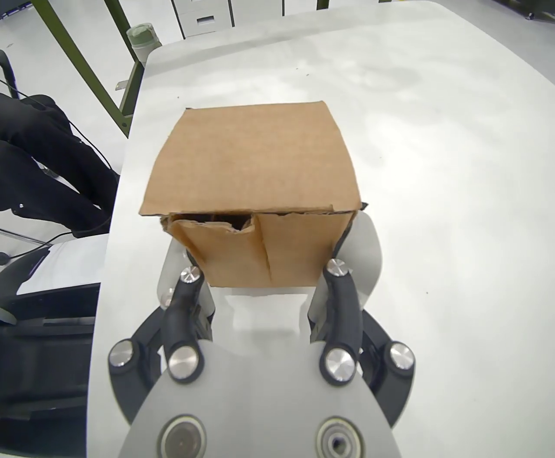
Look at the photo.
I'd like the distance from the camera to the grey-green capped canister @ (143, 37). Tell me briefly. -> I'd say 564 mm.
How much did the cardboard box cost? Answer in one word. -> Unknown
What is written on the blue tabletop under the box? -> The tabletop is white, with no visible writing.
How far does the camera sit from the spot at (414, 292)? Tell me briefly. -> It's roughly 145 mm from the lens.
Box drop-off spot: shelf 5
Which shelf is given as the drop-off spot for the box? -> Shelf 5
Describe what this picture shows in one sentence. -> A gripper is at a brown cardboard box on a white table, with a person in dark trousers off to the left.
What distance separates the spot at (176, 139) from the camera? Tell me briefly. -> Somewhere near 90 mm.
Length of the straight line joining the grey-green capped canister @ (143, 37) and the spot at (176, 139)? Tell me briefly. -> 757 mm or so.
